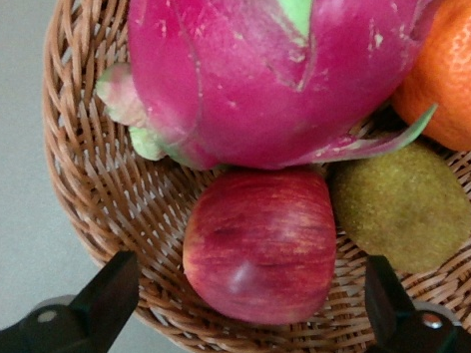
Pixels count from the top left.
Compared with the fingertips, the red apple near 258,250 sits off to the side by 0.4 centimetres to the right.
